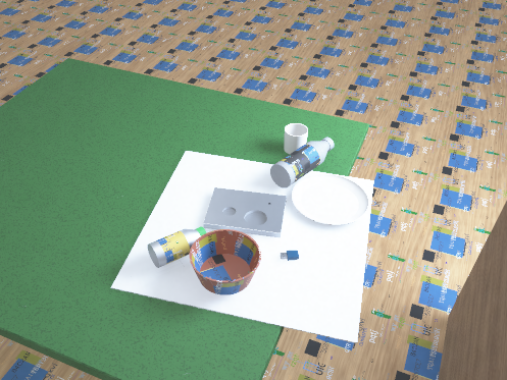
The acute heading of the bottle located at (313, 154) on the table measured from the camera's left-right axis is 47 degrees.
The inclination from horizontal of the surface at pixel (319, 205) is 0 degrees.
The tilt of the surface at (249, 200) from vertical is 90 degrees.
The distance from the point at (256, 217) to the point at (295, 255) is 12.2 cm.
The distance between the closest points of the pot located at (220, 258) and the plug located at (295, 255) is 5.5 cm.
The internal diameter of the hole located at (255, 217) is 4.4 cm.
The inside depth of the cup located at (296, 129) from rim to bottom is 5.0 cm.
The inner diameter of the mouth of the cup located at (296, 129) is 4.9 cm.
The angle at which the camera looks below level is 40 degrees.
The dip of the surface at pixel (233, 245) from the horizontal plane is 74 degrees.
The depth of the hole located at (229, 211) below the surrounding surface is 0.4 cm.
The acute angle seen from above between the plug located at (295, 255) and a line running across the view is 8 degrees.
